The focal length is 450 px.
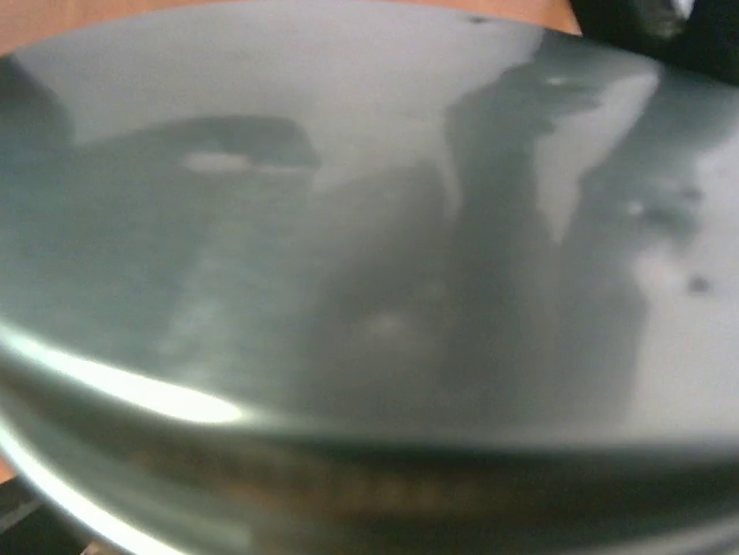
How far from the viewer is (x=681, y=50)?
0.064 m

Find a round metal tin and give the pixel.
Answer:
(348, 289)

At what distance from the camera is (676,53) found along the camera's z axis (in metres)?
0.065
